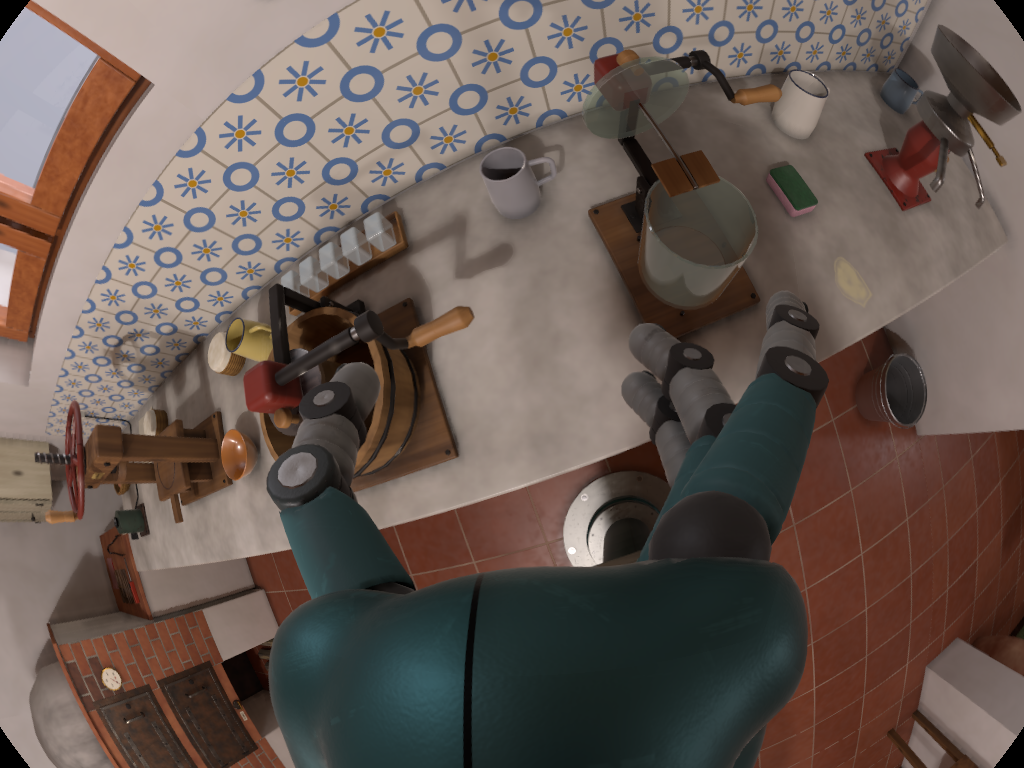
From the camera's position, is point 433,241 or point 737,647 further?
point 433,241

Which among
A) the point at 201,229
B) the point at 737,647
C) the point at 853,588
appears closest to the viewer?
the point at 737,647

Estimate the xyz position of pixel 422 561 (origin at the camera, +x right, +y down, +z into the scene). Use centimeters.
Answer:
(-39.6, 78.5, 148.3)

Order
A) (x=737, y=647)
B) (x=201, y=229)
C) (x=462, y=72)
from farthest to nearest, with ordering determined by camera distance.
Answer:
(x=201, y=229), (x=462, y=72), (x=737, y=647)

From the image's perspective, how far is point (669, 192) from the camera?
1.209ft

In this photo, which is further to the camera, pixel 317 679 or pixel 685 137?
pixel 685 137

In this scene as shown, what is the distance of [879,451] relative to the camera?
3.384 feet

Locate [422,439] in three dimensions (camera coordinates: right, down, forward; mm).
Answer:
(-149, 92, 601)

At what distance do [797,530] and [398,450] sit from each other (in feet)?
4.98

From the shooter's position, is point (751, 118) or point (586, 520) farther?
point (586, 520)

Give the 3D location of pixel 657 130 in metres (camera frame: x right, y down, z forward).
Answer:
(0.183, -0.318, 0.366)

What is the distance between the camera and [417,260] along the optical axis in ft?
2.20

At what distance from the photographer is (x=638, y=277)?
542mm

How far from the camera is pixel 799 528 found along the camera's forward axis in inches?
43.53

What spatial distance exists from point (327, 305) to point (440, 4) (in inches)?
21.12

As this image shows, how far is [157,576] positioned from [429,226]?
2.22m

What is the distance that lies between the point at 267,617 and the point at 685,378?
102.31 inches

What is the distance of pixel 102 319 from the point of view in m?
0.52

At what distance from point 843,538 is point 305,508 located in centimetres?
185.1

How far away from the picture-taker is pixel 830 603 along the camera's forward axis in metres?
0.99

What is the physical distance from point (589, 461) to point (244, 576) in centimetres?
240.0

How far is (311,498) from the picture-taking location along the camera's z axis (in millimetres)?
86

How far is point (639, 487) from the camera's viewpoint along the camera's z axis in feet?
4.16
